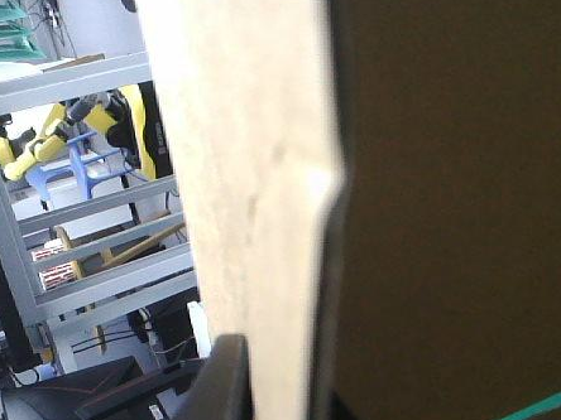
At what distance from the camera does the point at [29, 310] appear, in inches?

44.9

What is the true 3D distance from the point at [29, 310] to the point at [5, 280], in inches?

3.1

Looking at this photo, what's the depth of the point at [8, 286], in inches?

43.3

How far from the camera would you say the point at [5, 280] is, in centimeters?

109.5

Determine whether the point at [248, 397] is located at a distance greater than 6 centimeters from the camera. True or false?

true

